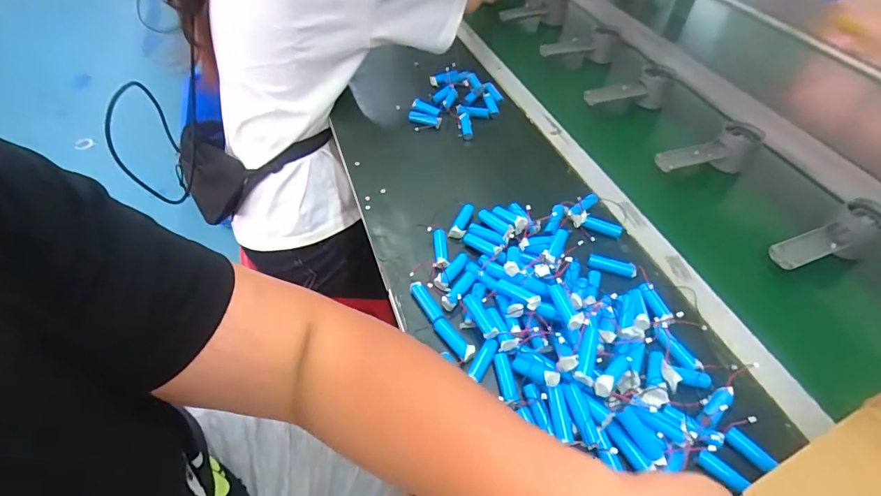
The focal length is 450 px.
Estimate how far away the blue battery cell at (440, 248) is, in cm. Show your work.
Edge pixels: (438, 228), (442, 268)
Real size ≈ 4.8 cm
Size in pixels = √((442 - 438)² + (268 - 228)²) = 40 px
Depth = focal length × real size / size in pixels = 450 × 4.8 / 40 = 54.0 cm
